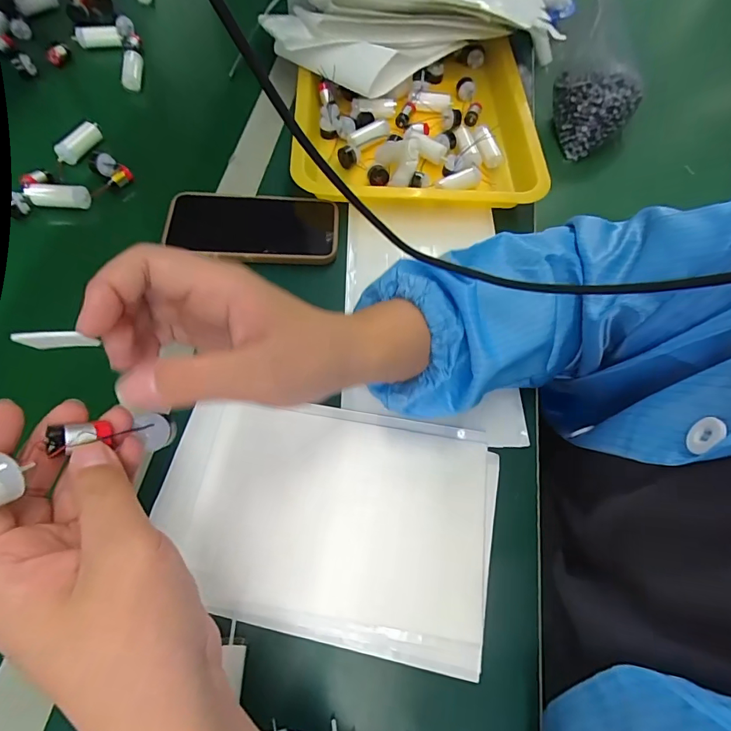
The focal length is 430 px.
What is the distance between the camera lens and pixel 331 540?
310mm

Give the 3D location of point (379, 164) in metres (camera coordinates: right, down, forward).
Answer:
(0.015, -0.209, 0.452)

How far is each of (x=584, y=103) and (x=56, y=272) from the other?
183.5cm

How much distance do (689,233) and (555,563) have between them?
23.7 cm

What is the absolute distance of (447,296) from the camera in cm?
27.9

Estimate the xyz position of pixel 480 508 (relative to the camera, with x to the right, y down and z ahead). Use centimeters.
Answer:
(8.5, 10.6, 32.0)

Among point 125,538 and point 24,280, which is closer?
point 125,538

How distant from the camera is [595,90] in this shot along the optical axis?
5.140 feet

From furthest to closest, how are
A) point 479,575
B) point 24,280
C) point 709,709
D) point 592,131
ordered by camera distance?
point 592,131
point 24,280
point 479,575
point 709,709

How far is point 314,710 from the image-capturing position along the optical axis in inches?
10.44

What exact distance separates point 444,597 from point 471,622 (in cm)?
2.2

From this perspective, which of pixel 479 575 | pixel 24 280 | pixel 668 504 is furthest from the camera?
pixel 24 280

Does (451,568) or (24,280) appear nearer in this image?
(451,568)

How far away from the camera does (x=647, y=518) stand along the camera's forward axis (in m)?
0.23

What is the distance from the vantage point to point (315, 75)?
50.4 cm

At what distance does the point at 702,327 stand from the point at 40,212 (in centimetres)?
56.9

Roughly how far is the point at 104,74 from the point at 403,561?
683mm

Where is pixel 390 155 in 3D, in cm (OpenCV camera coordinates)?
(2.6, -21.6, 44.6)

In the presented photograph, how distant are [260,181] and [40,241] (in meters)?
0.23

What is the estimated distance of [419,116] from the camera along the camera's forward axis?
0.51 m

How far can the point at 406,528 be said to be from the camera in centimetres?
31.5

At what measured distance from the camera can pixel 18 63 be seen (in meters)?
0.53

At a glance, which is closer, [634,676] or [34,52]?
[634,676]
